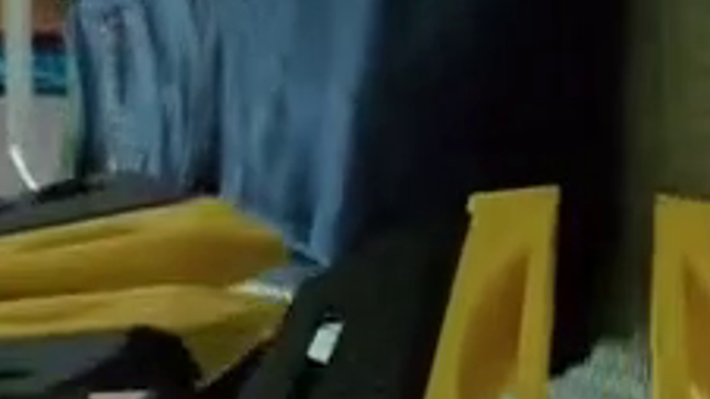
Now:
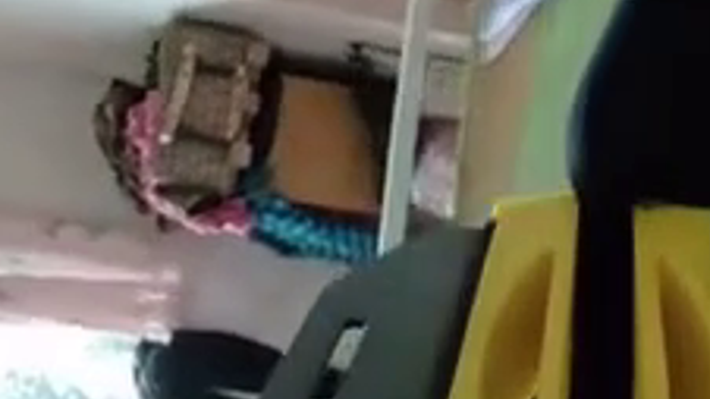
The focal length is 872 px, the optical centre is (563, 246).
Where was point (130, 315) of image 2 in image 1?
out of view
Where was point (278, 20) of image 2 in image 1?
out of view
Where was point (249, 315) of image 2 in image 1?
out of view
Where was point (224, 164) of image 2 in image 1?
out of view
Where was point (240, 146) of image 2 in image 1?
out of view
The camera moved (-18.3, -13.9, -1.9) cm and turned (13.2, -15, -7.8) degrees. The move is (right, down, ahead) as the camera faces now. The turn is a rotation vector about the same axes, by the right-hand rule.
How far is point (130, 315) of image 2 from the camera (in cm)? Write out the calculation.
In image 1: out of view, so can't triangulate
Estimated depth ~ 348.1 cm
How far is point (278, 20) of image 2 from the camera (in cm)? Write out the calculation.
In image 1: out of view, so can't triangulate
Estimated depth ~ 289.7 cm
